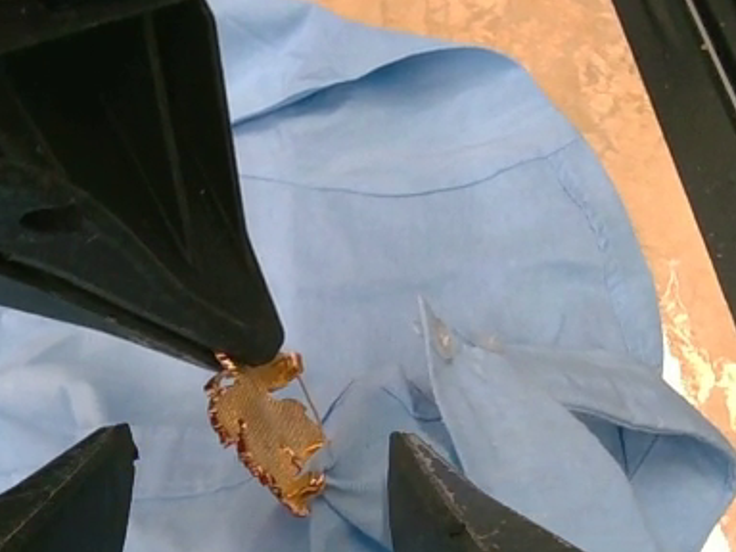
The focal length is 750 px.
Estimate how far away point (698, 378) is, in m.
0.295
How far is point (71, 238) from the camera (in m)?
0.115
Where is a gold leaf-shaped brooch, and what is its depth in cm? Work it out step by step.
Position in the image: (273, 432)
Opposite edges: (249, 366), (293, 513)
Span in pixels = √((293 - 249)² + (513 - 366)²) = 153 px
True span ≈ 3.3 cm
Distance = focal length · true span / span in pixels = 750 · 3.3 / 153 = 16.2 cm
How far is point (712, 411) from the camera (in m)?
0.288
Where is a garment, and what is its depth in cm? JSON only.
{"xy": [443, 232], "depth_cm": 35.1}
